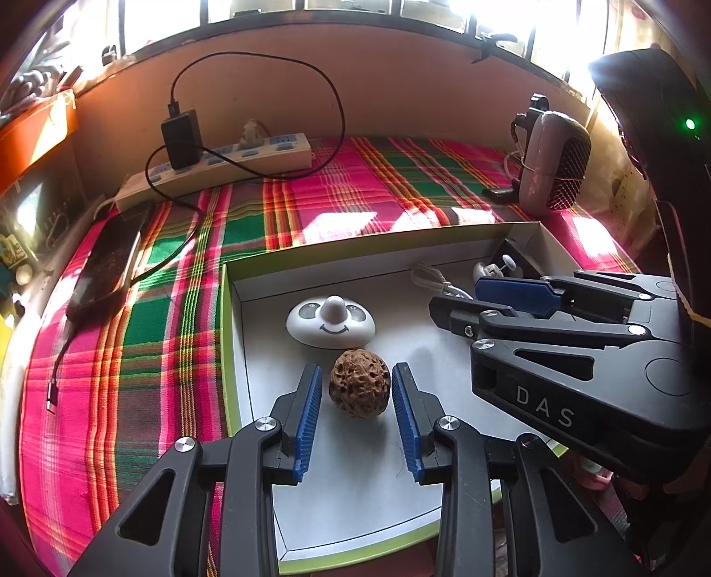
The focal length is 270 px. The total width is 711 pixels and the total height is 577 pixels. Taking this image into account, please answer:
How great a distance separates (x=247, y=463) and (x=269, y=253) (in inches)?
4.23

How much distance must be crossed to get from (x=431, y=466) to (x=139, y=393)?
0.158 m

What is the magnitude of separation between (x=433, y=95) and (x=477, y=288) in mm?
385

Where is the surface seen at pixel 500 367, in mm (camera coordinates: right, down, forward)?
(43, 19, 71)

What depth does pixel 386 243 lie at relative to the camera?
0.527 feet

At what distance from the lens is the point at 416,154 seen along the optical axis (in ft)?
1.140

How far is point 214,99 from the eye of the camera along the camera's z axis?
0.274 meters

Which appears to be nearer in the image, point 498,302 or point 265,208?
point 498,302

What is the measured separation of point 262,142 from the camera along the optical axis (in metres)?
0.285

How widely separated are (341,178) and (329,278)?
0.526 ft

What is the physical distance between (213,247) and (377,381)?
168mm

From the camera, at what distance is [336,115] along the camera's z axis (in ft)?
1.147

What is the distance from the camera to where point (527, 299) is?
129 millimetres

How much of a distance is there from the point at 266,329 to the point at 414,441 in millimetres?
107

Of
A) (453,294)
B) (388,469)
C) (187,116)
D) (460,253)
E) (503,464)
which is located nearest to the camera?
(503,464)

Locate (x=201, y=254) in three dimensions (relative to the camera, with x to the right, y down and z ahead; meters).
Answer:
(-0.123, -0.038, 0.191)

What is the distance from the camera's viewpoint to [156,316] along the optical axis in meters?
0.152

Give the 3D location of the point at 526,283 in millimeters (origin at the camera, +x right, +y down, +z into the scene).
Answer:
(93, -10, 128)

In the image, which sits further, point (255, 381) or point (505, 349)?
point (255, 381)

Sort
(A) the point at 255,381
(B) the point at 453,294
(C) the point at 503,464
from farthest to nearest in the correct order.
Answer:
(B) the point at 453,294, (A) the point at 255,381, (C) the point at 503,464

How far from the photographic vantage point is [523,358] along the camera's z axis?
7.2 cm

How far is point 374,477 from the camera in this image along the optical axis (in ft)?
0.348

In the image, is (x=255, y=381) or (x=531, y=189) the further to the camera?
(x=531, y=189)
